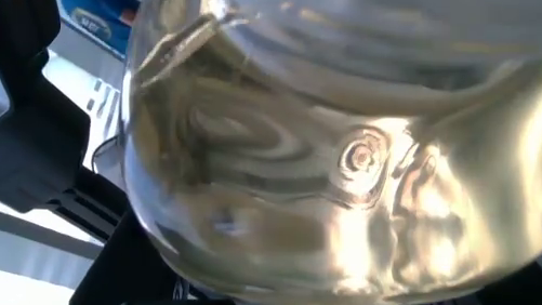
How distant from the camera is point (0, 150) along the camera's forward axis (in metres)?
0.221

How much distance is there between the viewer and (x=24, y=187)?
243 mm

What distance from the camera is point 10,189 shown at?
24.0 centimetres

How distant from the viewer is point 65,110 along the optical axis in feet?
0.792

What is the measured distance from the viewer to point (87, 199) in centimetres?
27.0
